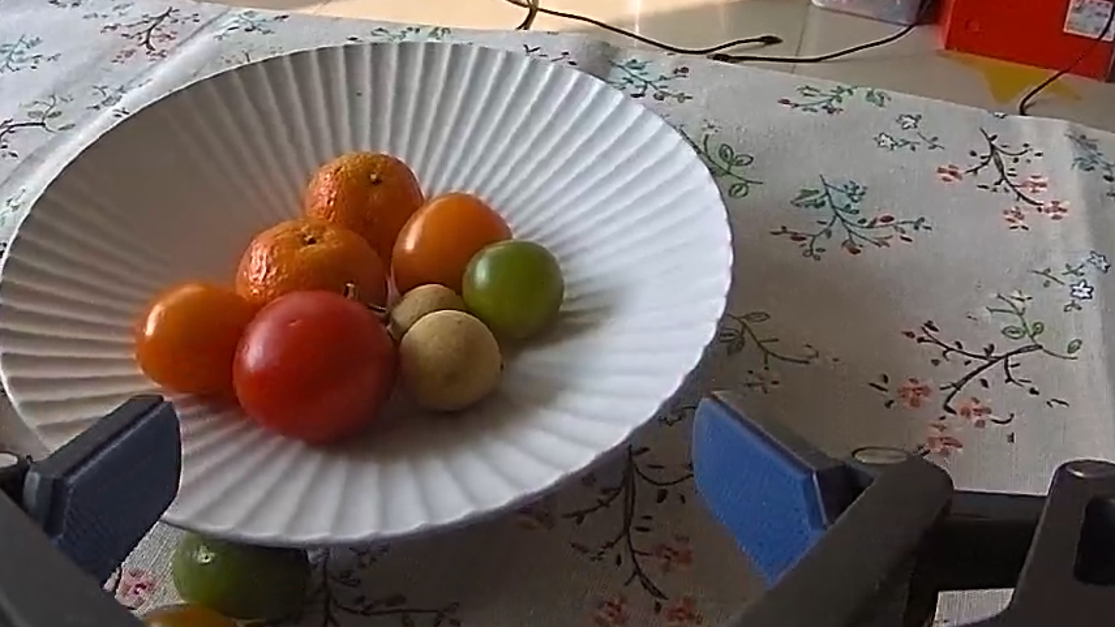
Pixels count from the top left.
If you ran np.flipud on the photo, which side would the white ribbed bowl @ <171, 193> appear on, right or left?
=> left
If someone meant to list the green fruit @ <511, 287> and the soft ripe red tomato @ <316, 364> from left to right but mistakenly went right to left, which would they name first, the green fruit @ <511, 287> or the soft ripe red tomato @ <316, 364>?
=> the green fruit
Suppose the frame gets spun around a half turn. Would the soft ripe red tomato @ <316, 364> then be to the left or right of the green fruit @ <511, 287>?
=> right
Would the white ribbed bowl @ <171, 193> be left of centre in a horizontally flipped copy of this image?
=> no
